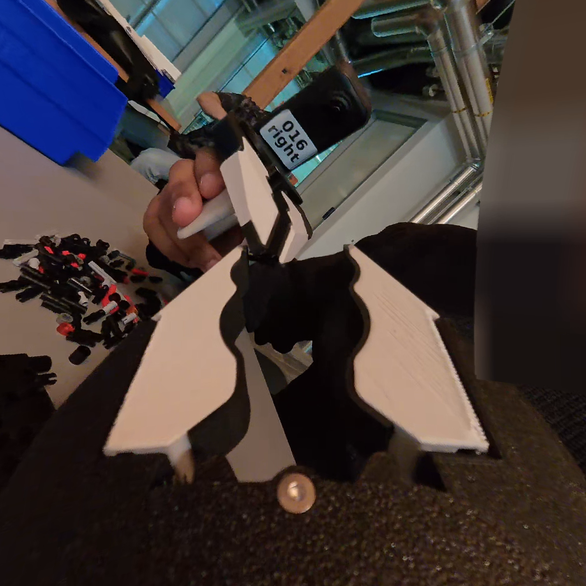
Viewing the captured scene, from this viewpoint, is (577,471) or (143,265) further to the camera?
(143,265)

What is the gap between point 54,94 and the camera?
31.1 cm

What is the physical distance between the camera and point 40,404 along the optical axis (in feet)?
0.426

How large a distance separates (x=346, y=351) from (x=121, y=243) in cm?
25.3

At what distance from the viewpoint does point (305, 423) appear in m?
0.322

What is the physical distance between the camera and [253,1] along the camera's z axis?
485.8cm

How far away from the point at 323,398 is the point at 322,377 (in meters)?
0.026

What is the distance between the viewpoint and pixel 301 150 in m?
0.260

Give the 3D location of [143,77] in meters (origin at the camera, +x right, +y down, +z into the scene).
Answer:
(-0.613, -0.886, 1.337)

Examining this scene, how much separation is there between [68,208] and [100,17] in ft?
4.545

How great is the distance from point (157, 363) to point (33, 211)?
0.257 m

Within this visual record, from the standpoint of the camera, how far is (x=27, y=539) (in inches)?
2.05

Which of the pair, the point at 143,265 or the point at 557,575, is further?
the point at 143,265

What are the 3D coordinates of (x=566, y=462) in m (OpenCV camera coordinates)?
(0.050, 0.031, 0.061)

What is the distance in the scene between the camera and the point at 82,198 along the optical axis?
1.110ft

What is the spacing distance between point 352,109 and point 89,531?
10.12 inches

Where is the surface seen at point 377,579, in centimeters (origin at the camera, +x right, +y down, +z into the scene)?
(1.1, 3.7, 4.4)

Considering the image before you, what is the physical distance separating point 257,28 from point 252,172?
240.78 inches

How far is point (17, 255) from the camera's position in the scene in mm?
208

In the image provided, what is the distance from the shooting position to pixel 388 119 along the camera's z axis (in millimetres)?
3699
